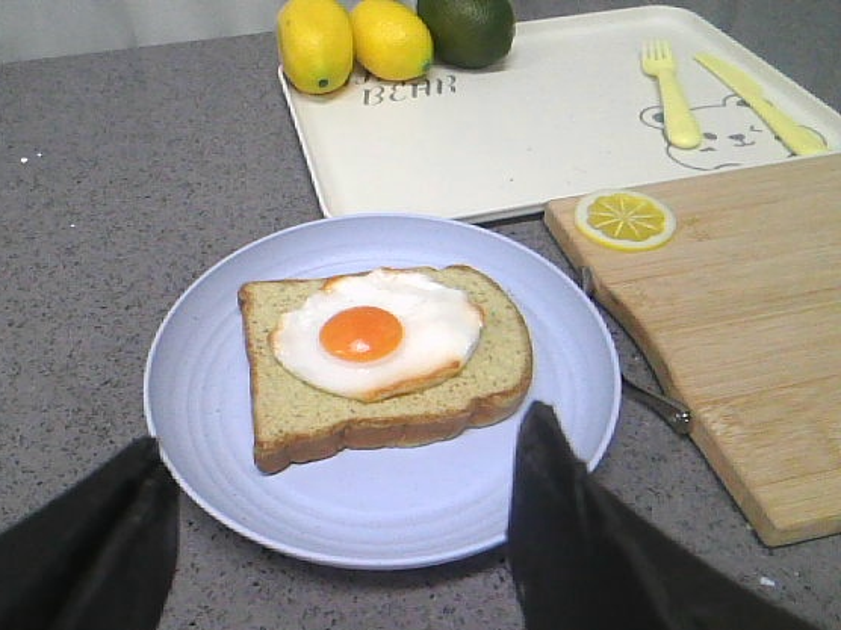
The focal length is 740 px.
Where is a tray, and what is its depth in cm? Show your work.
Location: (557, 121)
Endpoints: (307, 162), (772, 66)
Size in the image = sqrt((772 - 307)^2 + (162 - 66)^2) = 475 px
True size ≈ 38.0 cm
Distance = focal length * true size / size in the image = 740 * 38.0 / 475 = 59.2 cm
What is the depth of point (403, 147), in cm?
55.3
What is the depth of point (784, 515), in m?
0.307
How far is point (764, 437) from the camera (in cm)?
33.4
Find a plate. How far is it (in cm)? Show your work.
Location: (428, 505)
Endpoints: (144, 392), (619, 392)
Size in the image = 619 - 144 = 475 px
True size ≈ 21.9 cm
Distance = focal length * true size / size in the image = 740 * 21.9 / 475 = 34.1 cm
